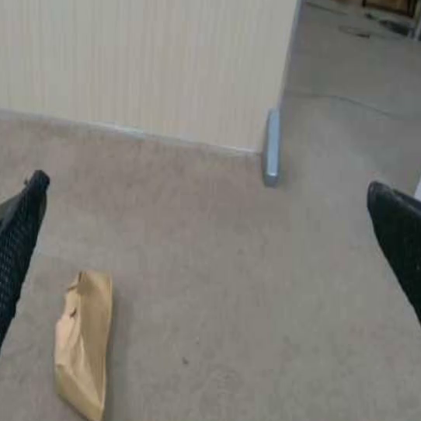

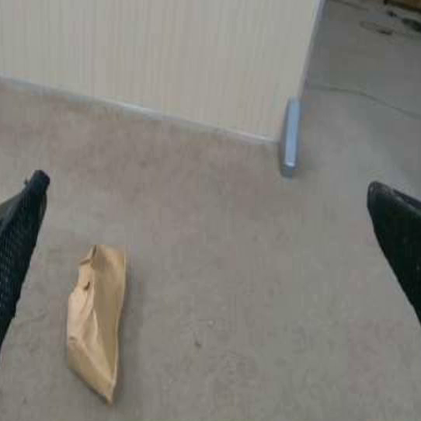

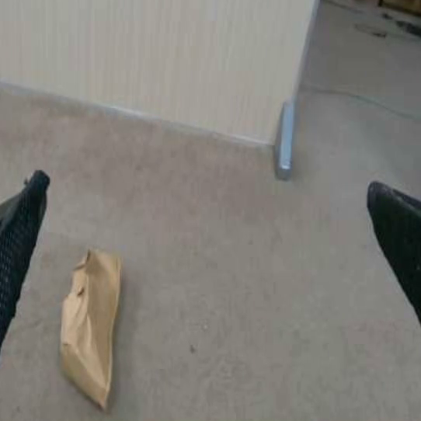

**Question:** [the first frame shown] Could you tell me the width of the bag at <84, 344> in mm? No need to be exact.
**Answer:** 77 mm.

